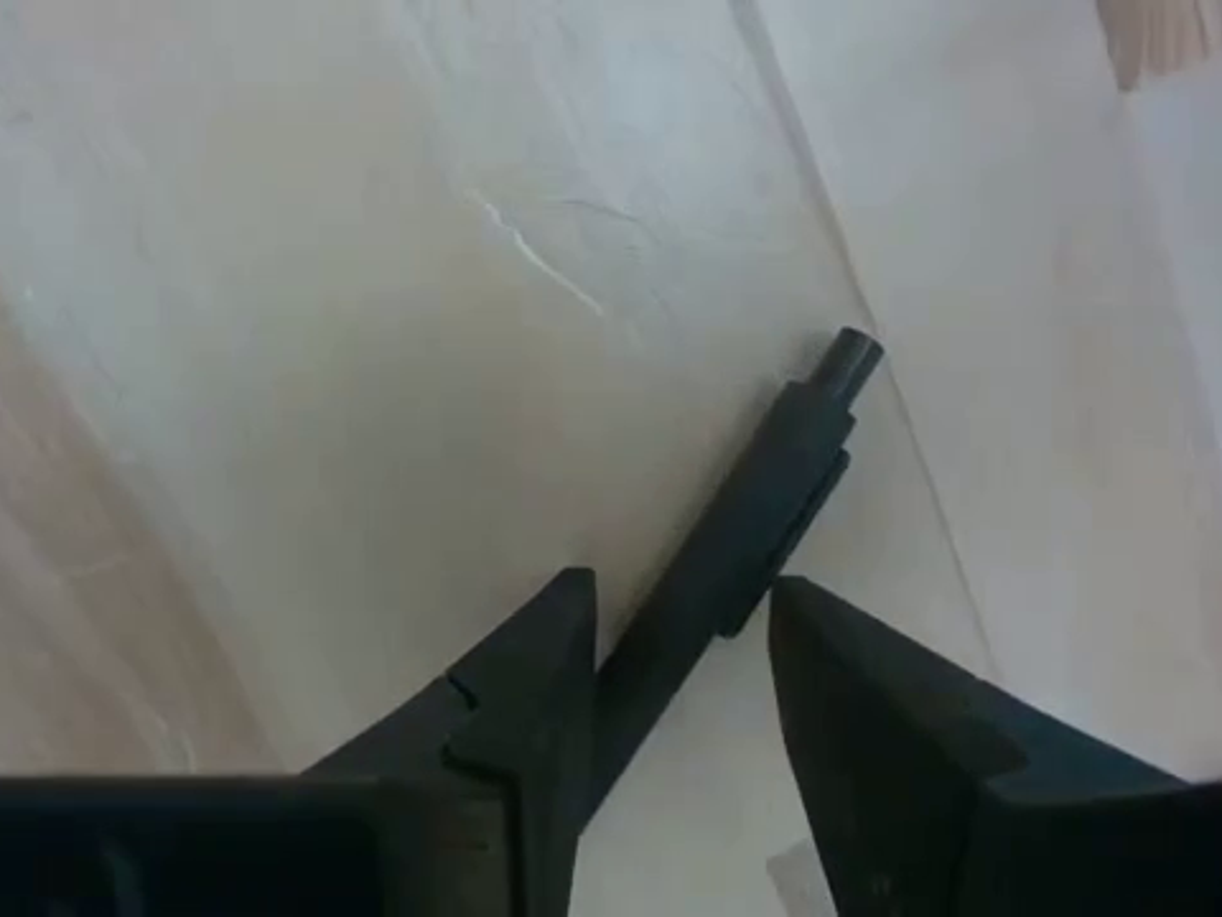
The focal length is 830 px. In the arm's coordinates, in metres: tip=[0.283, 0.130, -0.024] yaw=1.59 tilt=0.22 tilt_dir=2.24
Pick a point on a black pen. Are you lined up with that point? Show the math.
Black pen: at (770, 510)
Going straight down, the gripper lands at: (686, 605)
Error right in the image ≈ 0.006 m
Error up in the image ≈ 0.016 m
Image right, in the arm's axes = (cos(yaw), sin(yaw)) = (cos(1.59), sin(1.59)) = (-0.019, 1.000)
Image up, in the arm's axes = (-sin(yaw), cos(yaw)) = (-1.000, -0.019)
Move = error right × image right + error up × image up = 0.006 × (-0.019, 1.000) + 0.016 × (-1.000, -0.019) = (-0.016, 0.006) m
Target = tip + move = (0.283, 0.130) + (-0.016, 0.006) = (0.267, 0.136) m
Length of the move = √((-0.016)² + 0.006²) = 0.017 m
Lined up (within 0.02 m)? 0.017 < 0.02, so yes
